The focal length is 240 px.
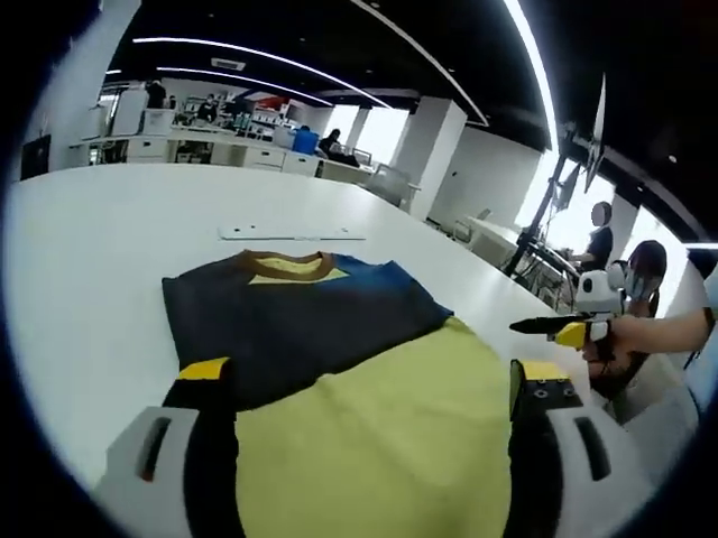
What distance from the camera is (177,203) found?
0.344 metres

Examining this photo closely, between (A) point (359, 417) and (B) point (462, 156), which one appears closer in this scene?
(A) point (359, 417)

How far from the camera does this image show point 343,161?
105.36 inches

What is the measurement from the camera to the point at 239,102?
12.670ft

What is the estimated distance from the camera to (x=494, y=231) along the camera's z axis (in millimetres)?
2018

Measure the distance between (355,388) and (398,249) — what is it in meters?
0.382

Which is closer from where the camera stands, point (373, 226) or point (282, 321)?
point (282, 321)

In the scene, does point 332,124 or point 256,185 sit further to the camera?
point 332,124

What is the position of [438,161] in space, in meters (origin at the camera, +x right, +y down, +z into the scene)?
(1.274, -1.905, 4.042)

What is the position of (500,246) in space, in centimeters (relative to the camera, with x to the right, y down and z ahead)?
(128.6, -17.0, 208.0)

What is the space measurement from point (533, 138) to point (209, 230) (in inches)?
208.65

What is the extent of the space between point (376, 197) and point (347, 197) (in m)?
0.257

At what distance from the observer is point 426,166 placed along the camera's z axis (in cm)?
391.4

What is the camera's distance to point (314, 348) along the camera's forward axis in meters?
0.199

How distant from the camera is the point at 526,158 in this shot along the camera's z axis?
370.1 centimetres

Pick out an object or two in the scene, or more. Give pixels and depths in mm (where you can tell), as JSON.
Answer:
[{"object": "flat white strip", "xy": [291, 234], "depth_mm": 399}, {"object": "folded garment", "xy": [303, 326], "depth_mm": 216}, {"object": "white table", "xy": [90, 258]}]

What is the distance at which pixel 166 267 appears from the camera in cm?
20.4

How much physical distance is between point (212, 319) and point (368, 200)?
83.3 cm
